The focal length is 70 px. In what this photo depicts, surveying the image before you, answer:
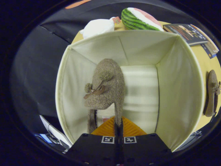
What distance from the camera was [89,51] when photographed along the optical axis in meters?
0.138

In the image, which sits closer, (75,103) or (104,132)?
(104,132)

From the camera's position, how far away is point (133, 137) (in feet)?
0.188

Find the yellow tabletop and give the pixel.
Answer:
(206, 62)

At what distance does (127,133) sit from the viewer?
2.88 inches

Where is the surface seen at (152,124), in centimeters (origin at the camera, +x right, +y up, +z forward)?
(12.2, -14.6, 16.3)

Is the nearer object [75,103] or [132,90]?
[75,103]

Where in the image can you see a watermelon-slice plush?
(141, 19)

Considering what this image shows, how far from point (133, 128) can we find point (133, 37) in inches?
6.09

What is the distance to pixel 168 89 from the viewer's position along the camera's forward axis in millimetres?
121

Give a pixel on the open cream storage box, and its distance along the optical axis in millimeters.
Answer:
(180, 92), 77 millimeters

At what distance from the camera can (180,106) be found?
0.072 meters

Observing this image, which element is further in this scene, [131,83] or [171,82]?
[131,83]

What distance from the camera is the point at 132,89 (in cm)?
20.1

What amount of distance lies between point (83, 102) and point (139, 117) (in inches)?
6.38

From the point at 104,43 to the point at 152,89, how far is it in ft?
0.590

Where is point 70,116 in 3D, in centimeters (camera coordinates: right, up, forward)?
(-8.5, -7.5, 12.0)

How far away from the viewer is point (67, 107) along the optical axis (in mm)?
119

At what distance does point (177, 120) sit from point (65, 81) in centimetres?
21.5

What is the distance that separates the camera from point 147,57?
147 mm
